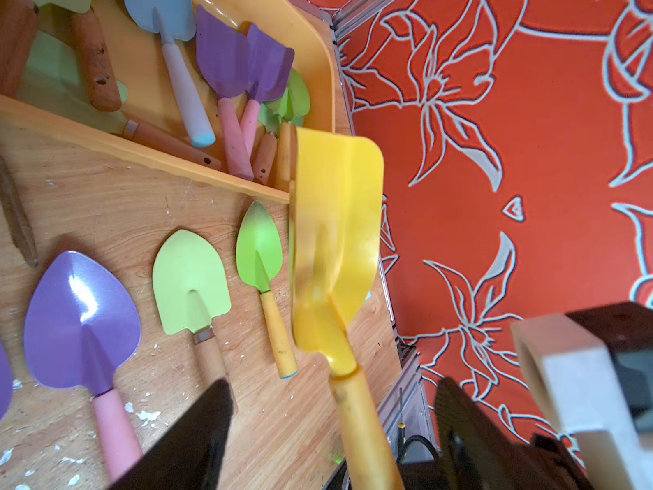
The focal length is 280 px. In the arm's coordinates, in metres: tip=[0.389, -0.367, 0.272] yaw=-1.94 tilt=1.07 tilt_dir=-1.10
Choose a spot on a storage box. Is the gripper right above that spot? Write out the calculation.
Storage box: at (171, 161)
Spot straight below the gripper: (120, 342)
Error right in the image ≈ -0.003 m
Error up in the image ≈ 0.139 m
Image right, in the arm's axes = (cos(yaw), sin(yaw)) = (cos(-1.94), sin(-1.94)) = (-0.361, -0.933)
Image up, in the arm's axes = (-sin(yaw), cos(yaw)) = (0.933, -0.361)
Move = error right * image right + error up * image up = -0.003 * (-0.361, -0.933) + 0.139 * (0.933, -0.361) = (0.131, -0.047) m
Goal = tip + move = (0.389, -0.367) + (0.131, -0.047) = (0.520, -0.414) m
Length of the move = sqrt(0.131^2 + (-0.047)^2) = 0.139 m
Lined up (within 0.02 m)? 0.139 >= 0.02, so no
